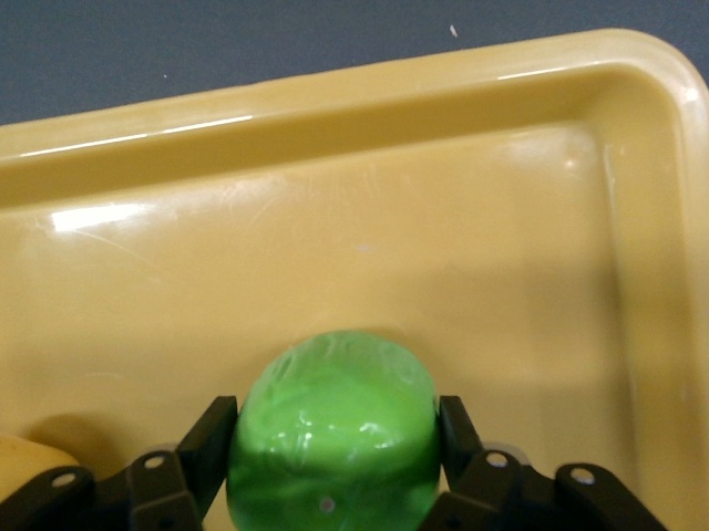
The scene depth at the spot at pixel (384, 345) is 144 mm.
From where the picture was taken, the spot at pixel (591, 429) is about 182 mm away.
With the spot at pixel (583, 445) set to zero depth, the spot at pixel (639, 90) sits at -30 mm.
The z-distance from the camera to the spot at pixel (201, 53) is 175 mm.
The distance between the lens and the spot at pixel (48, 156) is 157 mm.
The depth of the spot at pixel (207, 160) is 170 mm.
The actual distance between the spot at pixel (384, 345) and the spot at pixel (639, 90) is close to 130 mm.
